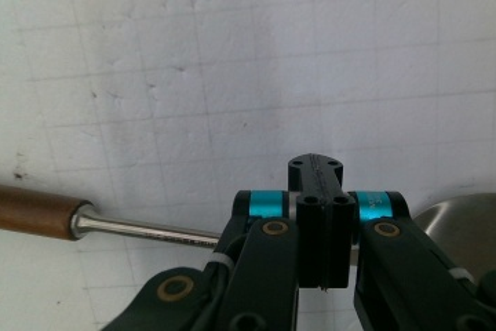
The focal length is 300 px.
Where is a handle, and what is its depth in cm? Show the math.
Pixel: (29, 211)
Edges: (34, 233), (41, 192)
Apparent size = sqrt((41 - 34)^2 + (233 - 192)^2) = 42 px
Real size: about 1.6 cm
Distance = focal length * real size / apparent size = 300 * 1.6 / 42 = 11.4 cm
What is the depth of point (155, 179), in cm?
13.2
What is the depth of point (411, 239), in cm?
6.3
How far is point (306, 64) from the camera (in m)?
0.121
